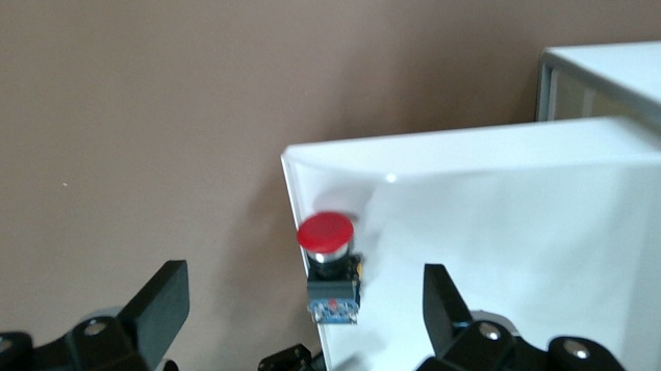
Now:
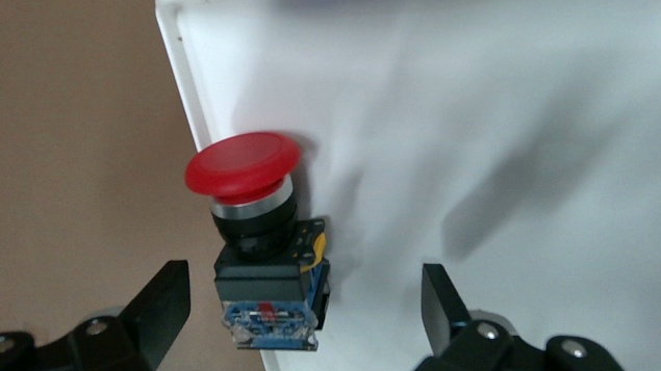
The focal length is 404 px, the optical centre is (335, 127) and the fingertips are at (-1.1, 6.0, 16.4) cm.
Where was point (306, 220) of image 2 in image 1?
[351, 255]
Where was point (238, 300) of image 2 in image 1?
[318, 298]
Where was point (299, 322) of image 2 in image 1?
[348, 309]
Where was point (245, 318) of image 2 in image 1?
[320, 307]
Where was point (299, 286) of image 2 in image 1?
[351, 291]
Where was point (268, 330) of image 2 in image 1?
[331, 314]
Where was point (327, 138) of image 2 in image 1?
[363, 215]
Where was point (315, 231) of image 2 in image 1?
[356, 262]
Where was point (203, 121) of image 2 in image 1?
[298, 205]
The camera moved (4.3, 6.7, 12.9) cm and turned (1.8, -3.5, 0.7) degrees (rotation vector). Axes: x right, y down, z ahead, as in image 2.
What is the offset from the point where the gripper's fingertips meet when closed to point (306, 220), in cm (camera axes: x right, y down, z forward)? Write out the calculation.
In image 1: (351, 255)
Lens distortion: small
With the camera's turn undone = (351, 255) rotated by (-1.8, 3.5, -0.7) degrees = (378, 269)
Shift in x = 378 - 306 = 72 px
Pixels from centre = 378 - 335 = 43 px
Depth = (focal length × move right - pixels from centre × move ahead) / shift = (404 × 4.3 - 43 × 12.9) / 72 = (1737.2 - 554.7) / 72 = 1182.5 / 72 = 16.4 cm
Right of the camera = (x - centre x) × depth / focal length = (306 - 335) × 16.4 / 404 = -1.2 cm
Down from the camera = (y - centre y) × depth / focal length = (220 - 127) × 16.4 / 404 = 3.8 cm
Offset = (right, down, depth) - fingertips = (-1.2, 3.8, 16.4) - (-1.1, 6.0, 16.4) = (-0.1, -2.2, 0.0) cm
Would closing now pinch that exact spot? no
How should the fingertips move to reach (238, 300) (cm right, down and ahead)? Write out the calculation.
In image 1: (318, 298)
Lens distortion: small
With the camera's turn undone = (318, 298) rotated by (-1.8, 3.5, -0.7) degrees = (345, 313)
Shift in x = 345 - 238 = 107 px
Pixels from centre = 345 - 335 = 10 px
Depth = (focal length × move right - pixels from centre × move ahead) / shift = (404 × 4.3 - 10 × 12.9) / 107 = (1737.2 - 129) / 107 = 1608.2 / 107 = 15.0 cm
Right of the camera = (x - centre x) × depth / focal length = (238 - 335) × 15.0 / 404 = -3.6 cm
Down from the camera = (y - centre y) × depth / focal length = (300 - 127) × 15.0 / 404 = 6.4 cm
Offset = (right, down, depth) - fingertips = (-3.6, 6.4, 15.0) - (-1.1, 6.0, 16.4) = (-2.5, 0.4, -1.4) cm
Would closing now pinch that exact spot? maybe
